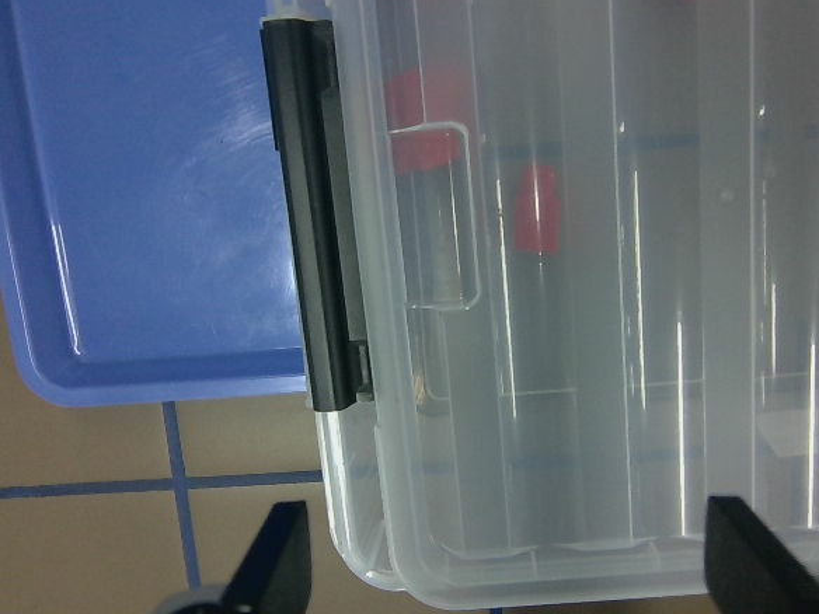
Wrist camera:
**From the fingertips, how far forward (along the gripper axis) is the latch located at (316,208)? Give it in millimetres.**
134 millimetres

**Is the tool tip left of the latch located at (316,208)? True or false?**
false

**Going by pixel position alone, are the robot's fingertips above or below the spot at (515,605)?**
above

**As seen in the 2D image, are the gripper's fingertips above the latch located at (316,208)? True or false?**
false

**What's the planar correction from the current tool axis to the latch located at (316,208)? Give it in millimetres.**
left: 73 millimetres, up: 74 millimetres

